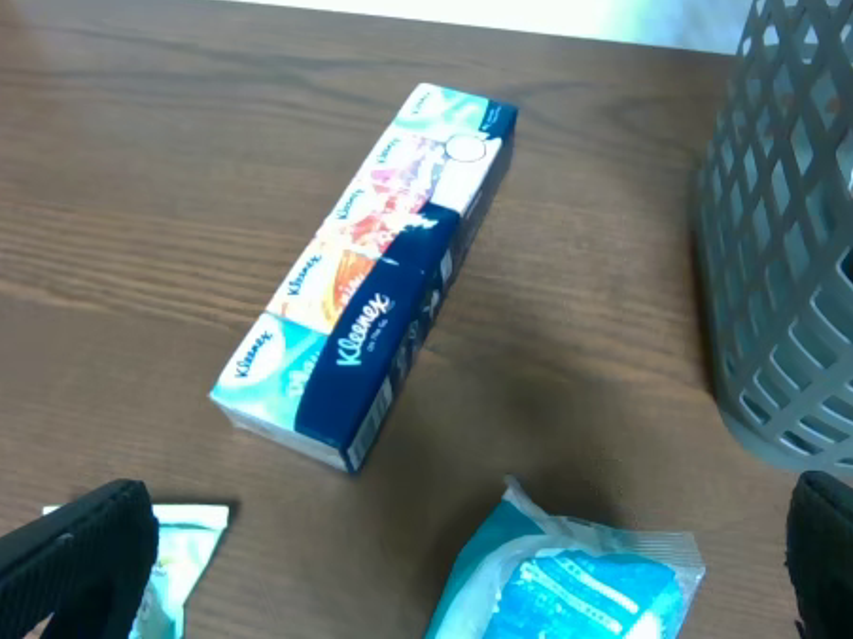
1. Euclidean distance, fingertips → the tissue box seen at (309, 386)?
21.6 centimeters.
2. wrist view, fingers at the pale green packet seen at (207, 524), up or down?
Down.
3. How far to the left or right of where the gripper is pointing is the pale green packet seen at (207, 524)?
Left 11.5 centimeters.
4. How much reach is still needed along the approach axis to get level with the pale green packet seen at (207, 524)?
14.8 centimeters.
